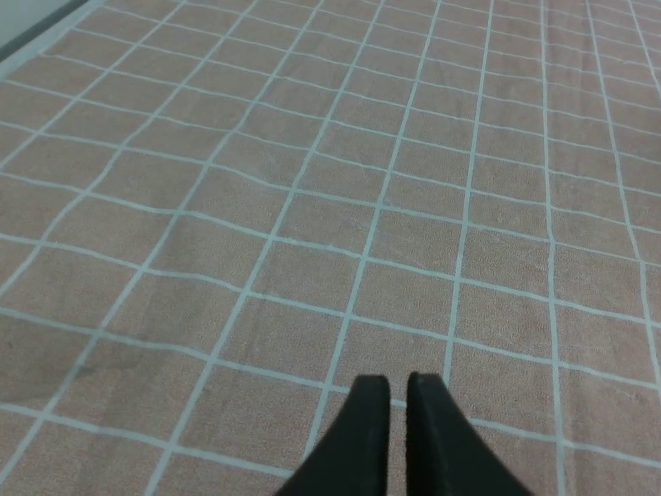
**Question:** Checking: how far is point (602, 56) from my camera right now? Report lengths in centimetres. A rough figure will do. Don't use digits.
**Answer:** fifty-two centimetres

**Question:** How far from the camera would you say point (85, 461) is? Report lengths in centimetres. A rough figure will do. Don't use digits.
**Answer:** twenty-two centimetres

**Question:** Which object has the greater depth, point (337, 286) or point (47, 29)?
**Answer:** point (47, 29)

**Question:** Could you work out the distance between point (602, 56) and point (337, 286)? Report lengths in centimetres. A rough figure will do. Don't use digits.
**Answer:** thirty-seven centimetres

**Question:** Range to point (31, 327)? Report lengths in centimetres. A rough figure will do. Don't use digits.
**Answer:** twenty-six centimetres

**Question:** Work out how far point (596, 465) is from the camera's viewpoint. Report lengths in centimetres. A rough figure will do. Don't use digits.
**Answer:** twenty-four centimetres

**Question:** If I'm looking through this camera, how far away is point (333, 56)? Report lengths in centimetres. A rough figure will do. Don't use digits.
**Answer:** forty-six centimetres

